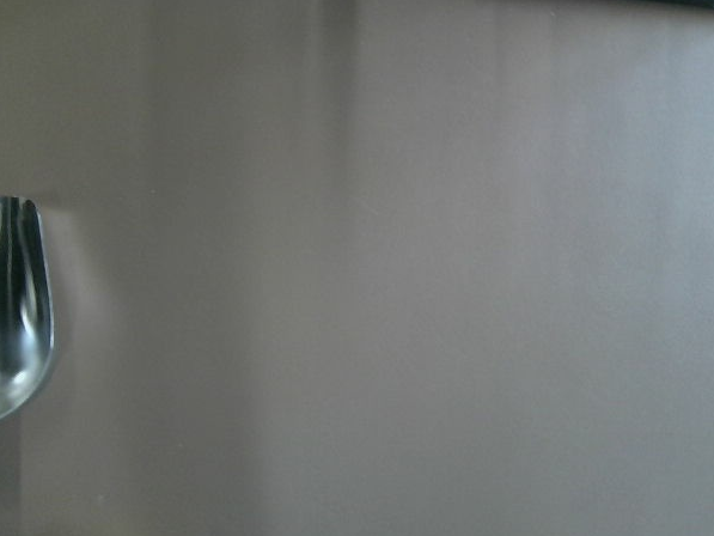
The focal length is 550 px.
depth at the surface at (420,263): 387 mm
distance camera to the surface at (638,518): 404 mm
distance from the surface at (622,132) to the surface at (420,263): 170 mm
